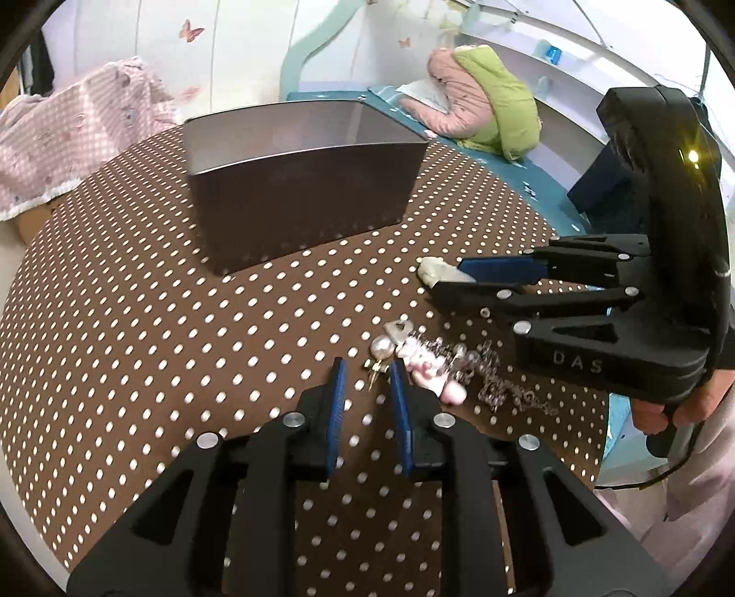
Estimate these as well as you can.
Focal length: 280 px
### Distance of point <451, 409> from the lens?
About 12.9cm from the camera.

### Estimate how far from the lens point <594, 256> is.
Point <594, 256> sits about 11.7cm away.

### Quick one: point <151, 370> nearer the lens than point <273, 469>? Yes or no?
no

